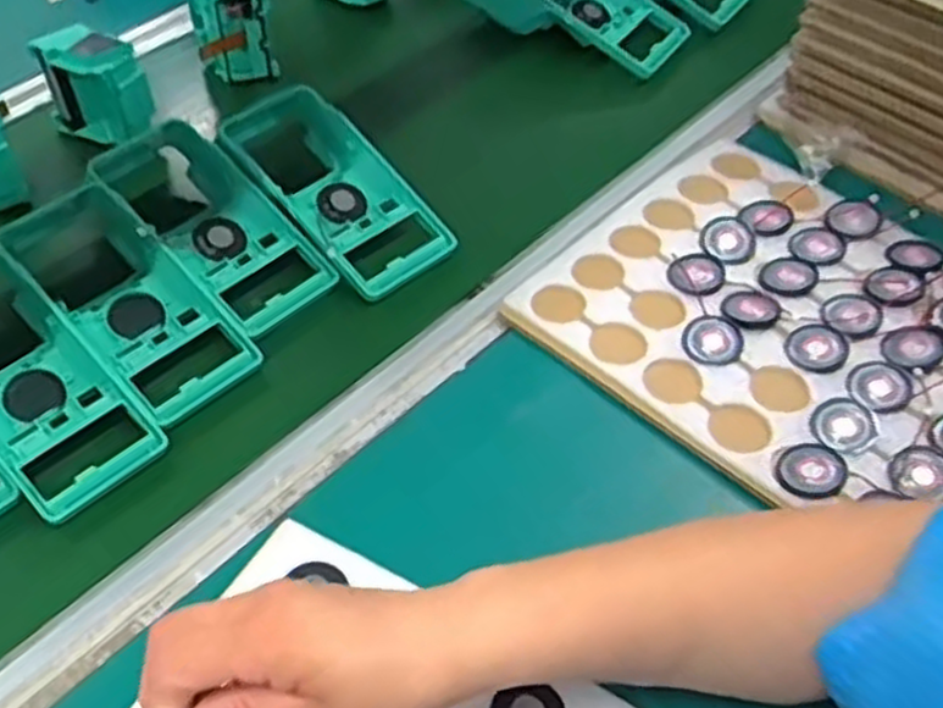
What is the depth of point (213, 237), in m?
0.605
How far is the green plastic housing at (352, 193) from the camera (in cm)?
64.6
